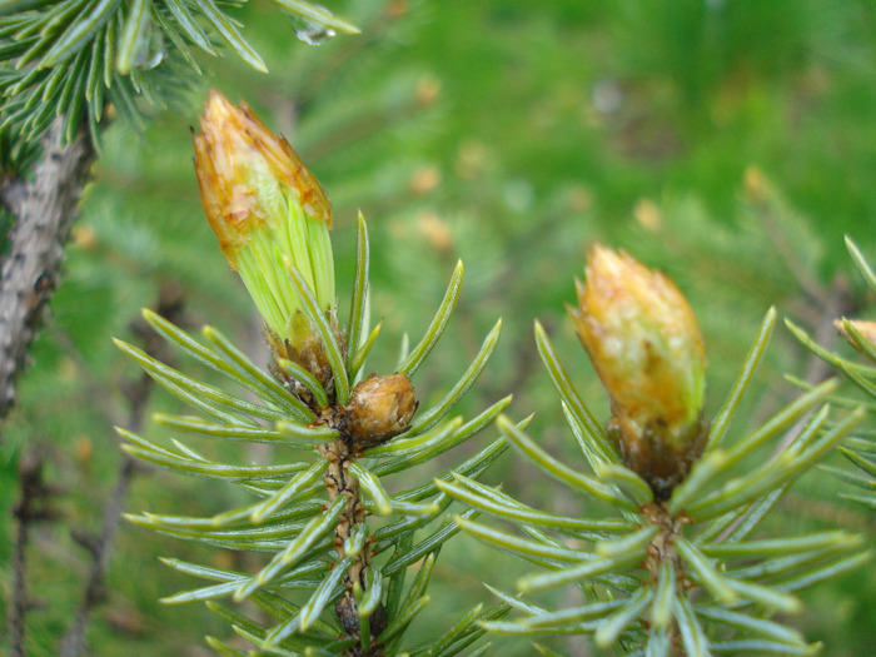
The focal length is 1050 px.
Prompt: Edge to edge, how wide is the yellow-brown bud casing at 264,215? Report lengths in cm.
Response: 0.9

Prompt: Could you tell me how long the yellow-brown bud casing at 264,215 is in the real world? Report lengths in cm.
Response: 2.1

